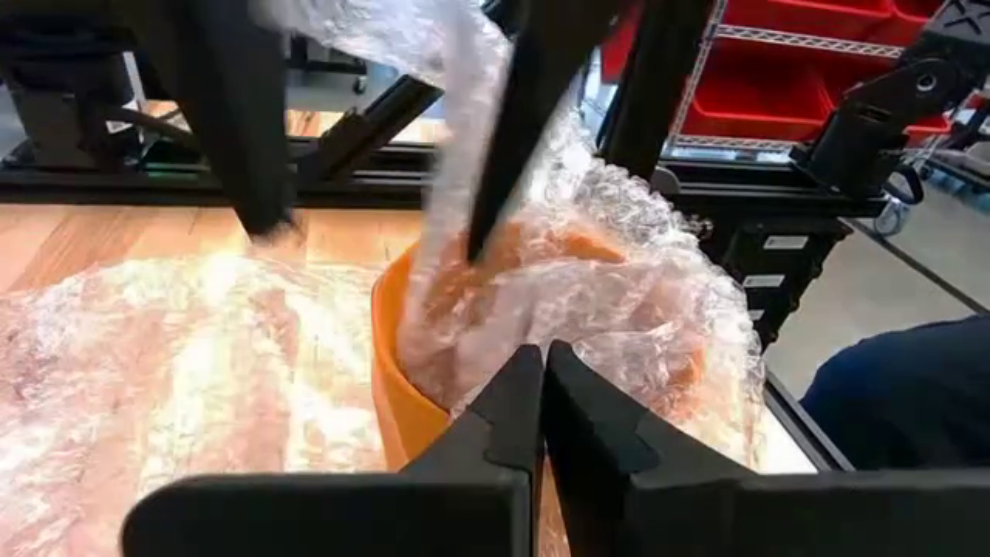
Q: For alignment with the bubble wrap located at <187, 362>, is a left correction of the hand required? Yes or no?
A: Yes
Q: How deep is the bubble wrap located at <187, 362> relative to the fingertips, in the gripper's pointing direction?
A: Close to 3.8in.
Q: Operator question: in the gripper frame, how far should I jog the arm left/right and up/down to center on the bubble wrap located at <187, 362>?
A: Shift 5.8in to the left and 2.0in down.
